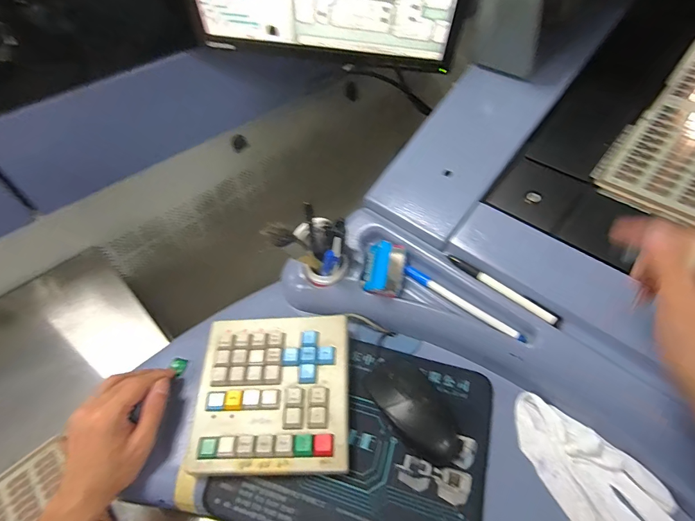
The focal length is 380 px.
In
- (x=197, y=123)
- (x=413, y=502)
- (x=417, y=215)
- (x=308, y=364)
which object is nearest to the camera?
(x=413, y=502)

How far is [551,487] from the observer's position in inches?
13.72

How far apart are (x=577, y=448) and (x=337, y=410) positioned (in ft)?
0.75

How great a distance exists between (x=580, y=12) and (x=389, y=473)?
59.0cm

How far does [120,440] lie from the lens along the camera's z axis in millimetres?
362

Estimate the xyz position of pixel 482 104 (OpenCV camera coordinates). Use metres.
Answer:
(0.173, -0.200, 0.487)

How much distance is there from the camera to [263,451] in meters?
0.36

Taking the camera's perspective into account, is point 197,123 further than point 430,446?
Yes

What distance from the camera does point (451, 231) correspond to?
445mm

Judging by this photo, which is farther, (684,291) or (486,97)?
(486,97)

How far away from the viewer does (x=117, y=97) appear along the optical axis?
60.5cm

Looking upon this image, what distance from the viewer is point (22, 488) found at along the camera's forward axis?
44.3cm

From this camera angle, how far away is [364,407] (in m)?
0.40

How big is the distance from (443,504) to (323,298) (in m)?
0.25

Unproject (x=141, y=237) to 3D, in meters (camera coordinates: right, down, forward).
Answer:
(-0.429, -0.047, 0.793)

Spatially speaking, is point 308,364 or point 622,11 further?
point 622,11

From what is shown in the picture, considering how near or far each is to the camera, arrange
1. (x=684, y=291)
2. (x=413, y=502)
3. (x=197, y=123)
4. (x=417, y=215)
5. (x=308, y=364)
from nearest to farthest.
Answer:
(x=684, y=291) < (x=413, y=502) < (x=308, y=364) < (x=417, y=215) < (x=197, y=123)

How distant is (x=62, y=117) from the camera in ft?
1.82

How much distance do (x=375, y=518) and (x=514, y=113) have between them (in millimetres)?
471

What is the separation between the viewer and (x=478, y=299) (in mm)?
413

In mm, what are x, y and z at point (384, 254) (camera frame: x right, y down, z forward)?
(41, -7, 425)

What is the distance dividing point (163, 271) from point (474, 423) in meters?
0.72

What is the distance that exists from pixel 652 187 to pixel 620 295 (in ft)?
0.43
